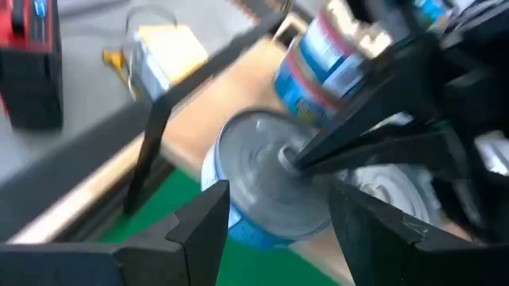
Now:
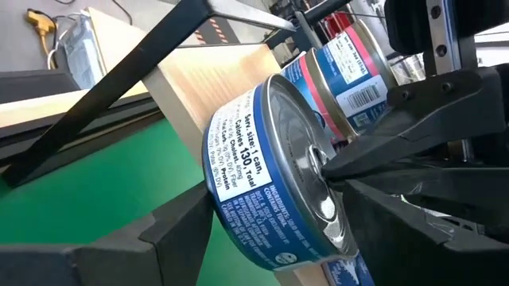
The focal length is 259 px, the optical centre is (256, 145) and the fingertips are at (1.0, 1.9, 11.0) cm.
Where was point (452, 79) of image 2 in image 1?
[382, 60]
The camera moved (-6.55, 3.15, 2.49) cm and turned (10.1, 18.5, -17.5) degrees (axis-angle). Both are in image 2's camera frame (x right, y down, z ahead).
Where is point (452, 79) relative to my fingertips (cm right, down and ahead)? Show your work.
In image 1: (382, 60)
Lens distortion: small
With the camera's turn undone = (382, 60) rotated by (-10.1, -18.5, 17.5) degrees = (299, 138)
Shift in x = 299 − 452 = -153 px
Pixels from centre = 299 − 256 = 43 px
Depth = (focal length × move right − pixels from centre × move ahead) ÷ shift = (259 × (-6.55) − 43 × 2.49) ÷ (-153) = (-1696.45 − 107.07) ÷ (-153) = -1803.52 ÷ (-153) = 11.8 cm
Right of the camera = (x − centre x) × depth ÷ focal length = (452 − 256) × 11.8 ÷ 259 = 8.9 cm
Down from the camera = (y − centre y) × depth ÷ focal length = (79 − 145) × 11.8 ÷ 259 = -3.0 cm
From the fingertips = (right, down, depth) − fingertips = (8.9, -3.0, 11.8) − (1.0, 1.9, 11.0) = (7.9, -4.9, 0.8) cm
If I closed now, would that point be between the fingertips? no
